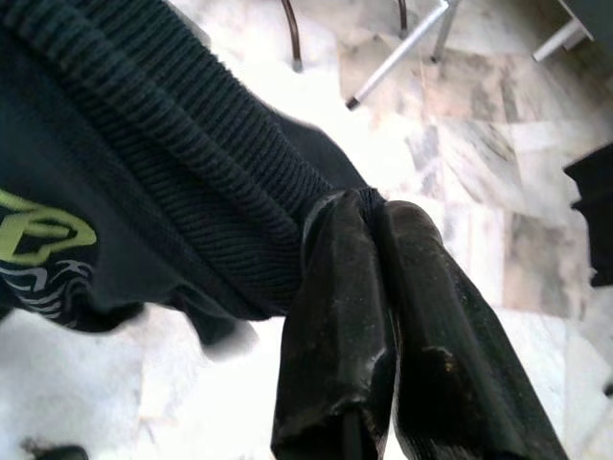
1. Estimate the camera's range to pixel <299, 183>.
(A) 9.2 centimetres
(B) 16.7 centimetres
(A)
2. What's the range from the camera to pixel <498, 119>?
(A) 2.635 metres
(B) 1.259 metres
(B)
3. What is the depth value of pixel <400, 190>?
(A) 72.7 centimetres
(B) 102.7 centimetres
(B)
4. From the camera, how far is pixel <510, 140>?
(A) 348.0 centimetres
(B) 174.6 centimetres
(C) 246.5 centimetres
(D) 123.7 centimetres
(D)
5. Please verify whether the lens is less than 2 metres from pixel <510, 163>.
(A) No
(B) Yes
(B)
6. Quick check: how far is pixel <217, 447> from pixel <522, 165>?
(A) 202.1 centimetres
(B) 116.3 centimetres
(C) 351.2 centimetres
(B)
